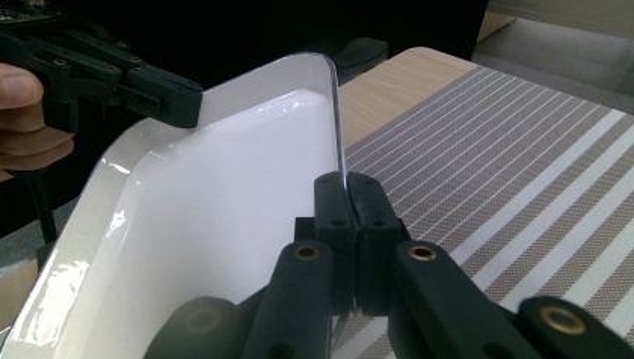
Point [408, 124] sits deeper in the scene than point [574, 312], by 12.3 in.
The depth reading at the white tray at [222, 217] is 6.9 in.
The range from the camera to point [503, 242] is 10.0 in.
